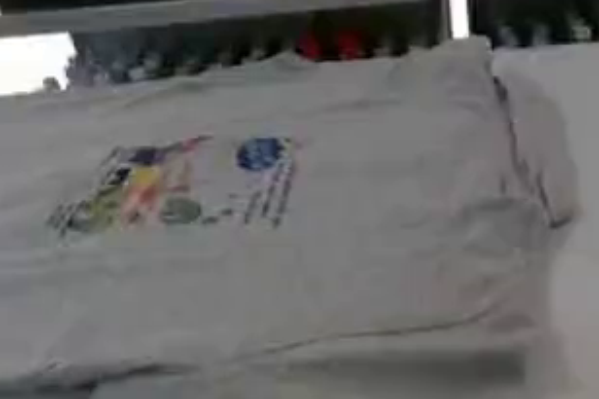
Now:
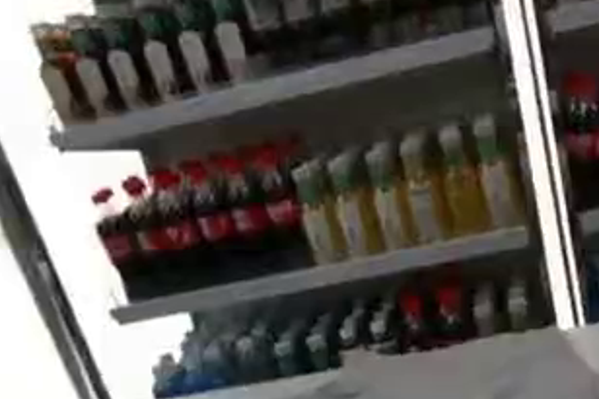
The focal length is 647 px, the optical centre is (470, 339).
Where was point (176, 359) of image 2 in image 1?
[61, 84]
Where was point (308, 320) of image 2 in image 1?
[203, 57]
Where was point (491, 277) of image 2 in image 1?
[392, 27]
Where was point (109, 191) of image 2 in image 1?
out of view
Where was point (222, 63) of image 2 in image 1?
out of view
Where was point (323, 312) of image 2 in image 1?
[219, 50]
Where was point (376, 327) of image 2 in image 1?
hidden
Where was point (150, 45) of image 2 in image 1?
out of view
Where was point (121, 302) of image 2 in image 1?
out of view
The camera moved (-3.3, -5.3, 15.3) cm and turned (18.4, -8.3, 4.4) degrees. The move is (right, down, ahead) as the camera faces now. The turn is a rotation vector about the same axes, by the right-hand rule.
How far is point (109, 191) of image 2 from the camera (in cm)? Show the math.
In image 1: out of view, so can't triangulate
Depth by eye ≈ 134.1 cm
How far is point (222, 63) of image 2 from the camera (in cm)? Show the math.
In image 1: out of view, so can't triangulate
Depth by eye ≈ 122.3 cm
